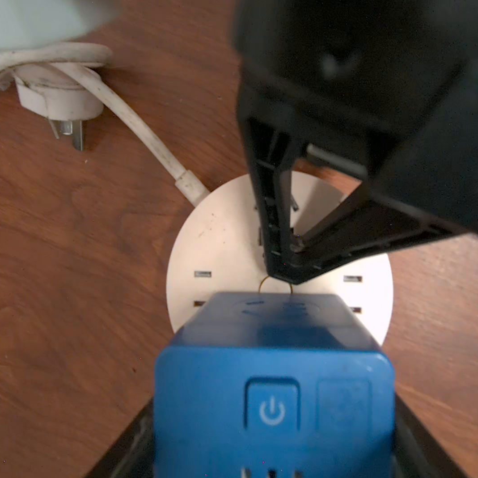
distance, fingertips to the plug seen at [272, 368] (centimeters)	3.0
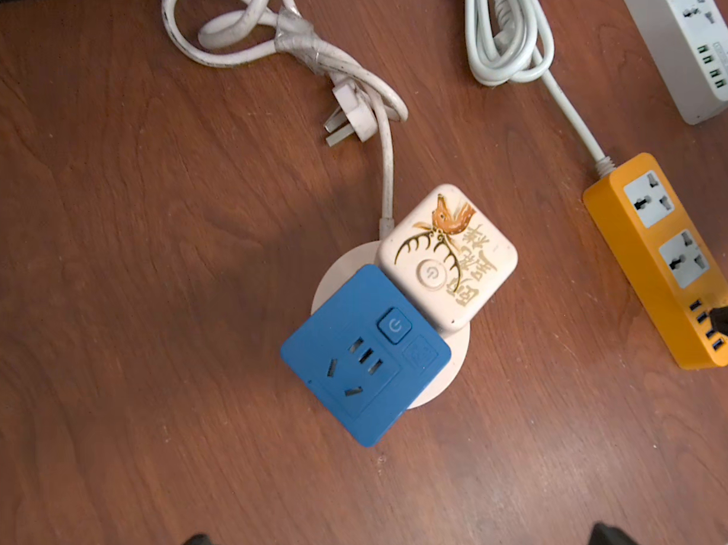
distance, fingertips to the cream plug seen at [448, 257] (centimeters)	12.7
